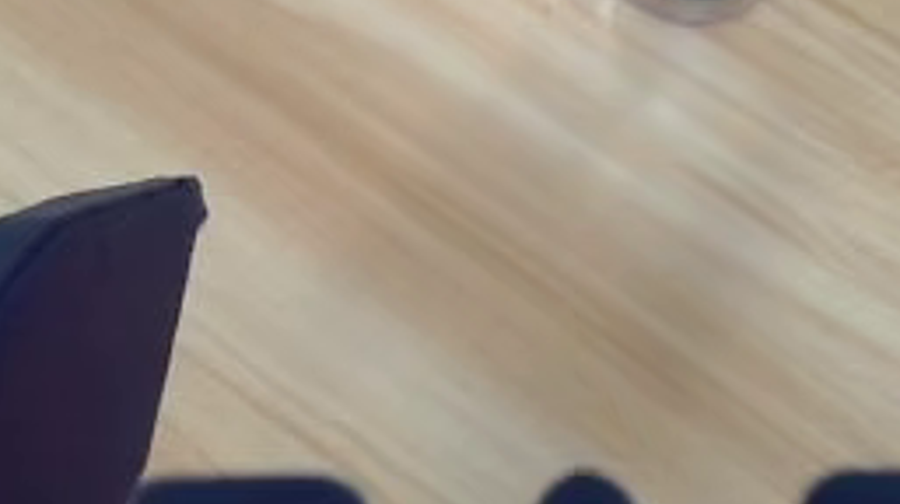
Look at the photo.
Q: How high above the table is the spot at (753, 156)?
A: 0.0 cm
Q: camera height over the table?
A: 34.4 cm
